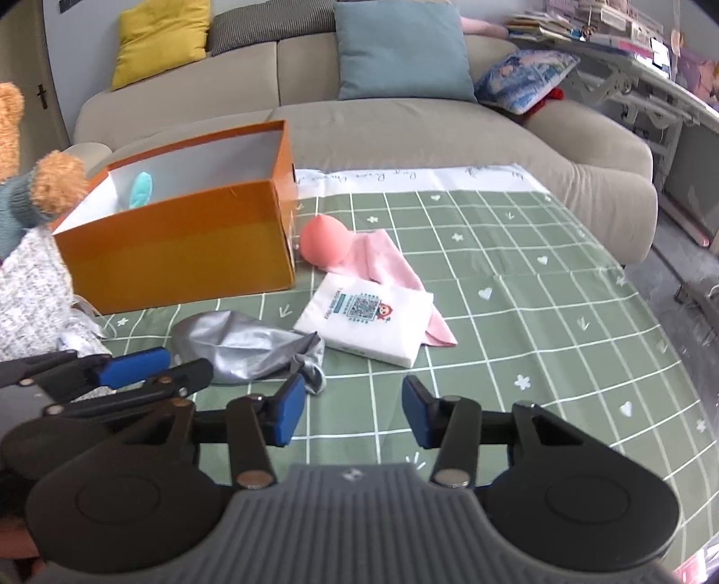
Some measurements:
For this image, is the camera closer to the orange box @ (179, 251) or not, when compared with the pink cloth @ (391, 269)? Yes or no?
yes
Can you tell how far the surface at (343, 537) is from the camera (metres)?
approx. 0.045 m
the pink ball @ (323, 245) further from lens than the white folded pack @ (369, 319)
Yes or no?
yes
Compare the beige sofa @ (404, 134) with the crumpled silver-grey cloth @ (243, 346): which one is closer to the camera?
the crumpled silver-grey cloth
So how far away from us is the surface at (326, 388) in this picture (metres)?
approx. 0.240 m
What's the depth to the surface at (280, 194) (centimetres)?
approx. 27.3 cm
